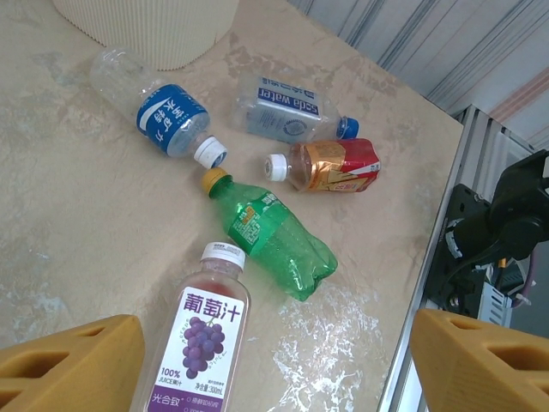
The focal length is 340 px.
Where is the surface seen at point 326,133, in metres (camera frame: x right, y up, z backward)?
(0.070, 0.089, -0.426)

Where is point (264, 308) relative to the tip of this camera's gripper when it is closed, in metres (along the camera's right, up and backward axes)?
(-0.007, -0.070, -0.239)

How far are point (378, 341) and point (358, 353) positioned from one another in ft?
0.094

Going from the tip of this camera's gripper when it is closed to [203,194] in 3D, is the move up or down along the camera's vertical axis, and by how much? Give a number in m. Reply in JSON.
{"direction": "up", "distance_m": 0.045}

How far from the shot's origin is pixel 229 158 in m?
0.399

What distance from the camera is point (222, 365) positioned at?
0.858 feet

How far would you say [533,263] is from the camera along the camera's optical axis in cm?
46.4

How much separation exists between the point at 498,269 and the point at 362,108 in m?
0.299

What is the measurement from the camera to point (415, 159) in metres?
0.503

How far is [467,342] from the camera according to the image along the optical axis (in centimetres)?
6.8

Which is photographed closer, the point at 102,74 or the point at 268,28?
the point at 102,74

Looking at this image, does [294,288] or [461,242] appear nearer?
[294,288]

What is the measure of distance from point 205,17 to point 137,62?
95mm

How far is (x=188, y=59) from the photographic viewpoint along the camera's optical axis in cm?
42.6

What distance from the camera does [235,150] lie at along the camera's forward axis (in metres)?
0.406

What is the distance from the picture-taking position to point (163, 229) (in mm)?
336

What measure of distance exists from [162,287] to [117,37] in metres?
0.293

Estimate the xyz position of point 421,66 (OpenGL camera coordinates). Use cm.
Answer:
(28.0, 25.5, -61.7)

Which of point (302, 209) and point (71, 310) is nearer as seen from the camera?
point (71, 310)

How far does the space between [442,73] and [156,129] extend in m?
0.534

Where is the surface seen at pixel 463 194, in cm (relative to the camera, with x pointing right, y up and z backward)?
(28.3, 1.4, -48.8)

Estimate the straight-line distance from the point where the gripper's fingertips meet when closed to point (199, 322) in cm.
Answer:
19.5

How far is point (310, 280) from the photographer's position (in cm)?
29.8

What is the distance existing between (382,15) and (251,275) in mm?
523

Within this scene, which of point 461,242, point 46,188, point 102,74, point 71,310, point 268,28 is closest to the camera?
point 71,310

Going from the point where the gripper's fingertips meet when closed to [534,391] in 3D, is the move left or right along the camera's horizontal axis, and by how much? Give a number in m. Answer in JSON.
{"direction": "right", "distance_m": 0.042}

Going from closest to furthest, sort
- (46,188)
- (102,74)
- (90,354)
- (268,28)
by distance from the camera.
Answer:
(90,354) < (46,188) < (102,74) < (268,28)
